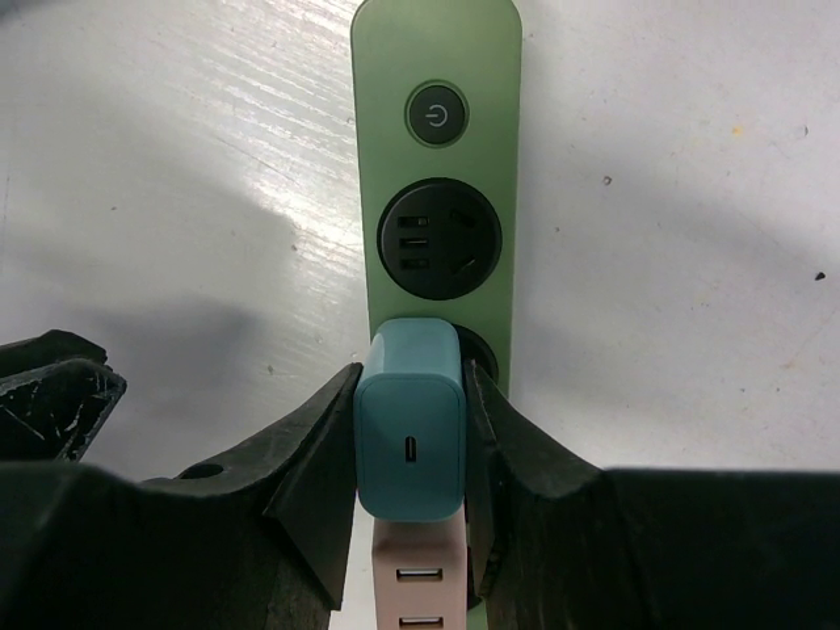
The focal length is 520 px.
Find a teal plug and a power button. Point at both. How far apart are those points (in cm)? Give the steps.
Teal plug: pixel (410, 406), depth: about 10.9 cm
Power button: pixel (436, 108), depth: about 12.0 cm
Gap in the image plane: about 6.8 cm
Depth gap = 12.0 - 10.9 = 1.1 cm
Distance = sqrt(gap in the image plane^2 + depth gap^2) = sqrt(6.8^2 + 1.1^2) = 6.9 cm
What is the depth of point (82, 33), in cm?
14.2
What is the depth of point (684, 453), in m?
0.195
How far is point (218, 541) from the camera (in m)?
0.031
